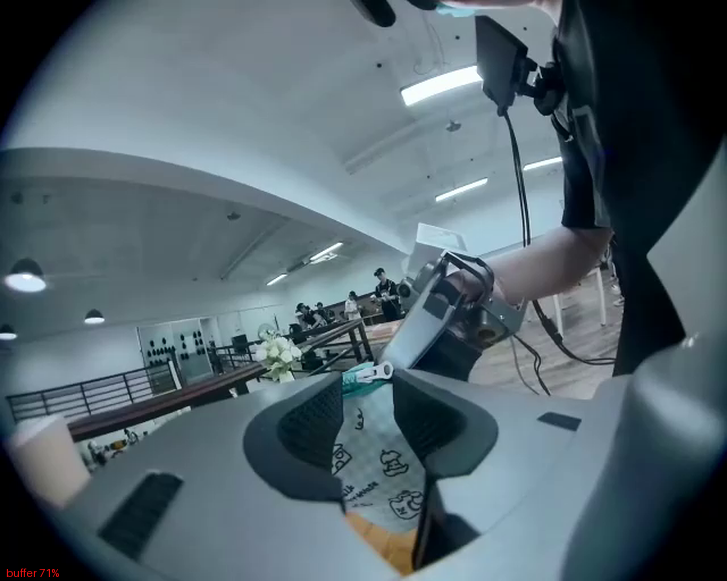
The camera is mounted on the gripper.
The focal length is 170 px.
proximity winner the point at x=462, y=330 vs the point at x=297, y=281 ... point at x=462, y=330
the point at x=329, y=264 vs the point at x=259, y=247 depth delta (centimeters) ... 130
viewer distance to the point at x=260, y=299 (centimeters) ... 511
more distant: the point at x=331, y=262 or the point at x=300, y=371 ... point at x=331, y=262
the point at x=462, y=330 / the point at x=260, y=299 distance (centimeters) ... 607
